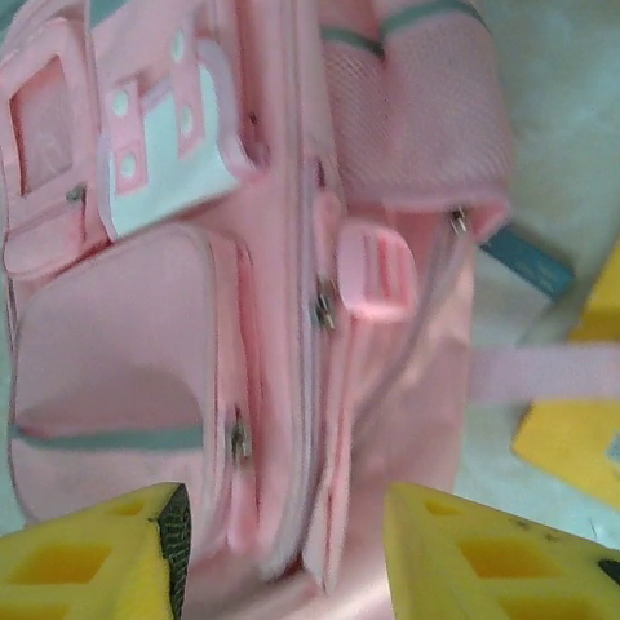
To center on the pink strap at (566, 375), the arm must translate right.
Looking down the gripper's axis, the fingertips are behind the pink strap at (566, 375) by 136 mm.
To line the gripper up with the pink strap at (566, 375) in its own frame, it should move 137 mm to the right and 59 mm down.
